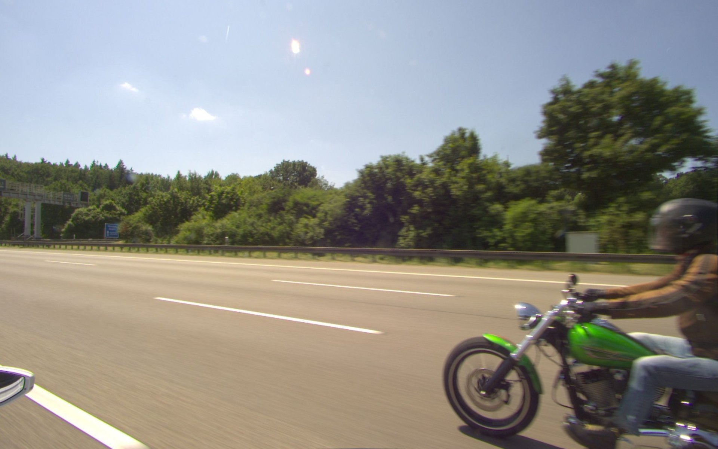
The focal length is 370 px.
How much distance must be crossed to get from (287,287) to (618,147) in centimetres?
1815

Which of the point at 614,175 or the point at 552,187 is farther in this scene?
the point at 552,187

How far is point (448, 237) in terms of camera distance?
73.5 ft

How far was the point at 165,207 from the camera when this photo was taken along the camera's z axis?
41.2m

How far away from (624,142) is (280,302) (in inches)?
796

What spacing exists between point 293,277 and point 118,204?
72026 millimetres

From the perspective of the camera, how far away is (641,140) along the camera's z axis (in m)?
19.4

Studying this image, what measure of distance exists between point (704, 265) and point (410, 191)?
14548mm

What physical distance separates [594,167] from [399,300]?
20004 millimetres

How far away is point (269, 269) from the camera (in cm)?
1533

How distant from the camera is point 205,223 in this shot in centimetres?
3495

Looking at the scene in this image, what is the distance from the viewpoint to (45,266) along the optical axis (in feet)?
54.7

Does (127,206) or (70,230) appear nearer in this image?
(70,230)

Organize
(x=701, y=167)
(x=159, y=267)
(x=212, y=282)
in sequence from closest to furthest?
(x=212, y=282)
(x=159, y=267)
(x=701, y=167)

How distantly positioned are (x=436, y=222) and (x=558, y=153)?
8.37 m

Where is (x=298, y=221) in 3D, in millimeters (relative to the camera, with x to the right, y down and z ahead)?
(-4906, -799, 29825)

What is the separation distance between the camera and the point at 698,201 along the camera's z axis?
18.4 meters

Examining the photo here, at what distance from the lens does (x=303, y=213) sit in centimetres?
3001

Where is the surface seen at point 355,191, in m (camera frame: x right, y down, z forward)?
(-0.32, -2.87, 27.36)

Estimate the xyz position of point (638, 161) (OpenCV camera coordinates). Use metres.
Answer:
(14.60, -3.49, 19.23)

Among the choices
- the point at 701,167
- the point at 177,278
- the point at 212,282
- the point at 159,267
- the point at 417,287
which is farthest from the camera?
the point at 701,167

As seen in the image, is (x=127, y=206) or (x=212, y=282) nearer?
(x=212, y=282)

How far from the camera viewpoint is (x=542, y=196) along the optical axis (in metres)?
21.8
